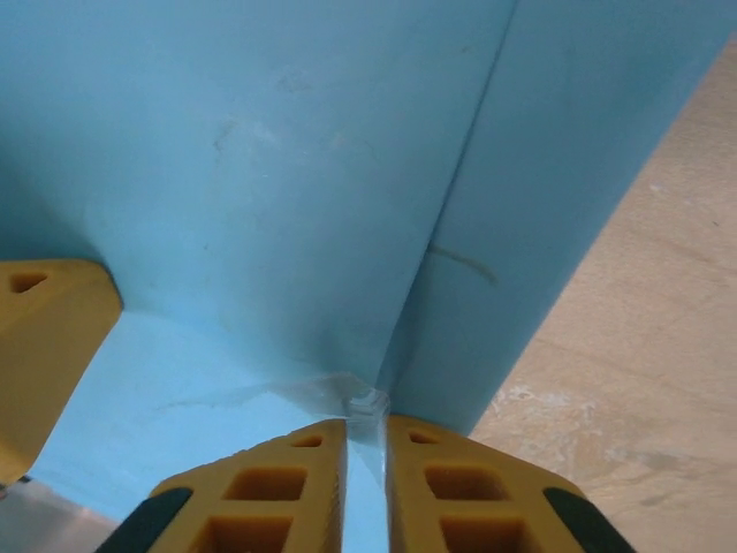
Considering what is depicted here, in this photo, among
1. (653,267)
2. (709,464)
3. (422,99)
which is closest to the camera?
(422,99)

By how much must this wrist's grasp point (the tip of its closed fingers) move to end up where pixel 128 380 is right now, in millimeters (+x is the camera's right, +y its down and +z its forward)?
(-59, -7, 17)

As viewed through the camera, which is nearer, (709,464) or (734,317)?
(734,317)

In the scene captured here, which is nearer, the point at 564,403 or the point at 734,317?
the point at 734,317

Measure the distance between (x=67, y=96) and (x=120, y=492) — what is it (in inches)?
5.52

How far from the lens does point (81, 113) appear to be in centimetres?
6.9

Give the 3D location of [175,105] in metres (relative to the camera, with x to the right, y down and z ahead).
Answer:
(-0.027, -0.024, 0.063)

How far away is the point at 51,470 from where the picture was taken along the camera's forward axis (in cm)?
16.2

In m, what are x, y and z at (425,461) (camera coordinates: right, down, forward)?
(0.009, 0.030, 0.072)

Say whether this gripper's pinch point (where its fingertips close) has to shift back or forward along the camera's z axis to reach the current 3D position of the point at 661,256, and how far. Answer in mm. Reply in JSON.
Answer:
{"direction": "forward", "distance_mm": 33}

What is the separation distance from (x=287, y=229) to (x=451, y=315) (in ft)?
0.09

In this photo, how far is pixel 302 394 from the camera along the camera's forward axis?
0.306 ft

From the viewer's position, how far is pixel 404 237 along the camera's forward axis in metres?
0.06

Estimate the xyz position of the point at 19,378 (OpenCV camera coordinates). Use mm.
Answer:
(-57, 17, 74)

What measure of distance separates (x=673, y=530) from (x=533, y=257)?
0.676 ft

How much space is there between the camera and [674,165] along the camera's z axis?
11.3cm

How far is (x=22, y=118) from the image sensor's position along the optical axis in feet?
0.24

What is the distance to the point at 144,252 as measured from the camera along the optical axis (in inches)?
3.27

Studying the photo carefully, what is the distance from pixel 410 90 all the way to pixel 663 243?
0.11 metres

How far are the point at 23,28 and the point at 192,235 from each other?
0.04 m

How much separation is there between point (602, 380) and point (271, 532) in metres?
0.14

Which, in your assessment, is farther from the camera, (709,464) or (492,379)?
(709,464)

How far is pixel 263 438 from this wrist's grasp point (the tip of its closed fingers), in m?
0.03

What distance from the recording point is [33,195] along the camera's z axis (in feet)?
0.27

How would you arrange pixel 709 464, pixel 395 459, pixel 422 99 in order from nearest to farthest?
1. pixel 422 99
2. pixel 395 459
3. pixel 709 464

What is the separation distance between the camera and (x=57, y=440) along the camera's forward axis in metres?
0.15

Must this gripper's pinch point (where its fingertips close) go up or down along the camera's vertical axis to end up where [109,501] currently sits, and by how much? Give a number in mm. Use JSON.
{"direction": "down", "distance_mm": 49}
